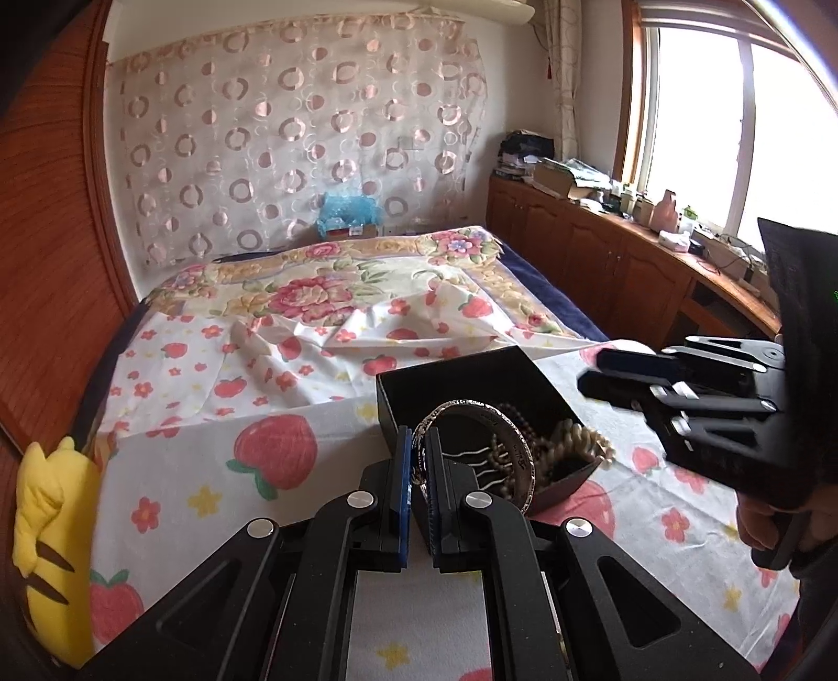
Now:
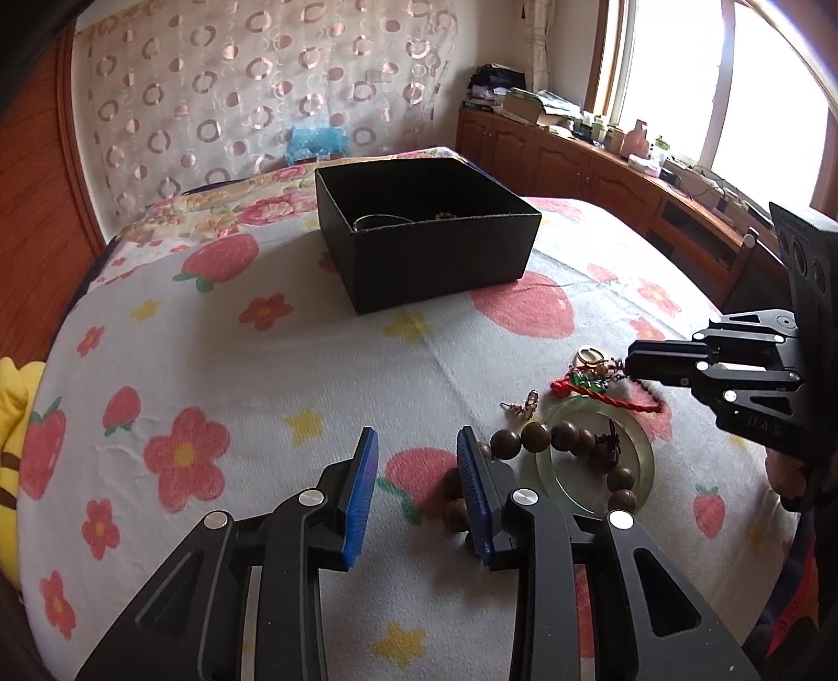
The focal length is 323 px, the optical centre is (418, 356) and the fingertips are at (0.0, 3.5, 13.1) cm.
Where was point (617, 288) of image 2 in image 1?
[656, 476]
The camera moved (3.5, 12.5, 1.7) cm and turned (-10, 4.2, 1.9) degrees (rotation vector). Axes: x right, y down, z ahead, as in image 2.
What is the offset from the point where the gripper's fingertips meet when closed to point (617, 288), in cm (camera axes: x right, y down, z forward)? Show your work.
Same point in image 1: (656, 476)
Lens distortion: too large to triangulate
Estimated depth ≈ 24.3 cm
Right of the camera ≈ 17.7 cm
Down from the camera ≈ -6.0 cm
From the fingertips = (right, down, depth) - fingertips = (17.7, -6.0, 24.3) - (0.0, 3.5, 13.1) = (17.7, -9.5, 11.2) cm
Between the fingers? no
